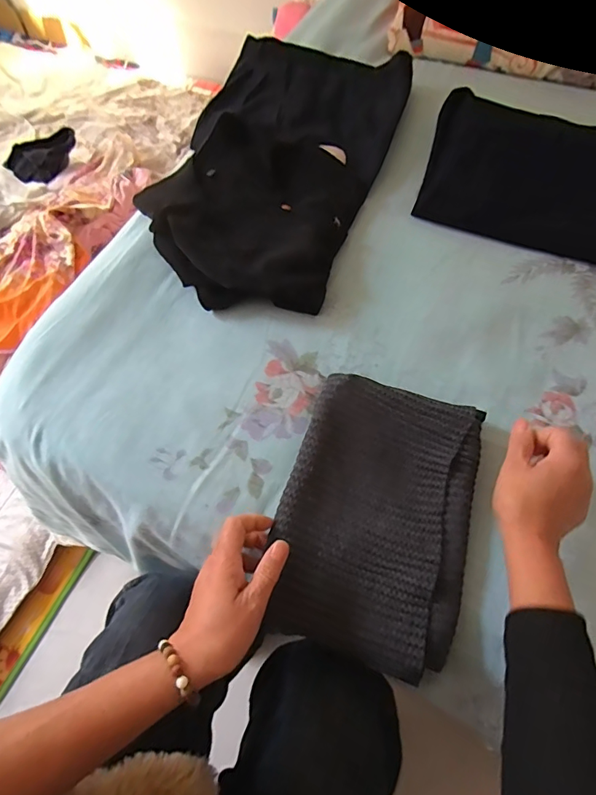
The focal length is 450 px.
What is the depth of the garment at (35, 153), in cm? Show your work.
Opposite edges: (3, 166), (75, 140)
Actual size ~ 21.9 cm
Apparent size = sqrt((75 - 3)**2 + (166 - 140)**2) = 77 px
Depth = focal length * actual size / apparent size = 450 * 21.9 / 77 = 128.0 cm
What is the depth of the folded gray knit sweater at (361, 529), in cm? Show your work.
Opposite edges: (413, 393), (343, 653)
Actual size ~ 26.8 cm
Apparent size = sqrt((413 - 343)**2 + (653 - 393)**2) = 269 px
Depth = focal length * actual size / apparent size = 450 * 26.8 / 269 = 44.8 cm
